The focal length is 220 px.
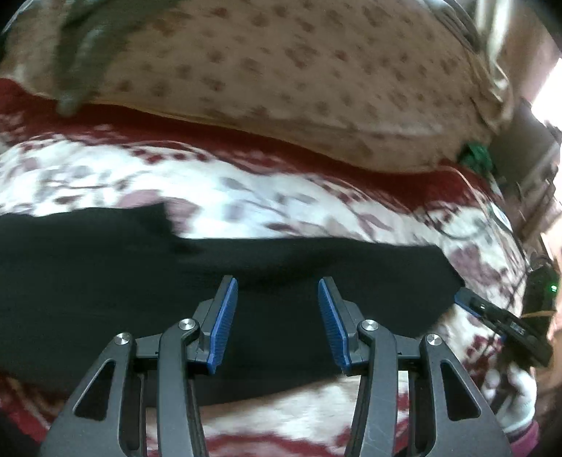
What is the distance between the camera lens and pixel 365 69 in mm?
375

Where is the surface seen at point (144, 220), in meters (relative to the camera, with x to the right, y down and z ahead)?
(-0.113, -0.007, 0.162)

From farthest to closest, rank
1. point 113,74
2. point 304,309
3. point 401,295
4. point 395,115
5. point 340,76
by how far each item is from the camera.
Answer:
1. point 395,115
2. point 340,76
3. point 113,74
4. point 401,295
5. point 304,309

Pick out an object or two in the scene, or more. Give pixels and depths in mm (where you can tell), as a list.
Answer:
- cream quilt (298,71): 340 mm
- grey-green garment (86,39)

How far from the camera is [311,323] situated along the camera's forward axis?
0.165 metres

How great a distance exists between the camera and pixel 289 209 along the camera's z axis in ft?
0.846

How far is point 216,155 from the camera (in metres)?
0.293

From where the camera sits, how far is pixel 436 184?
0.440m

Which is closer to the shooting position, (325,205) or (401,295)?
(401,295)

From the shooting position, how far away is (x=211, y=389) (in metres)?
0.115

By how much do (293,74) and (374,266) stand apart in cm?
35.0

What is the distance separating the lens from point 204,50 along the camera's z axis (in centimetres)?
28.2

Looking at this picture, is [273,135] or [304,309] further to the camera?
[273,135]

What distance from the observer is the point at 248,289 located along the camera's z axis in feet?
0.529

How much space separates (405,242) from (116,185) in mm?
402

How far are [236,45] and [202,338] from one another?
1.416ft

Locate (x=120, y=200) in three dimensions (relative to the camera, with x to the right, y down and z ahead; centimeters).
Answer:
(-16.0, -2.9, 18.2)

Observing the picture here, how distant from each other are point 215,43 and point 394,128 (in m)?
0.409
